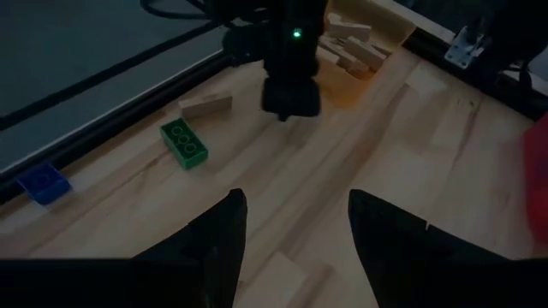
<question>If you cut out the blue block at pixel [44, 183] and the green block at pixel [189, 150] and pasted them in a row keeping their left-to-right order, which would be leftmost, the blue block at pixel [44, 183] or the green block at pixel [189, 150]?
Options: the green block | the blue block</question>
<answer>the blue block</answer>
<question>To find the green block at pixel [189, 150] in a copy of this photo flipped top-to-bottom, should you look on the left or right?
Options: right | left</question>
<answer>left</answer>
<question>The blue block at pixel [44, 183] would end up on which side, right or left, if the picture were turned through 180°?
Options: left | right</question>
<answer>right</answer>
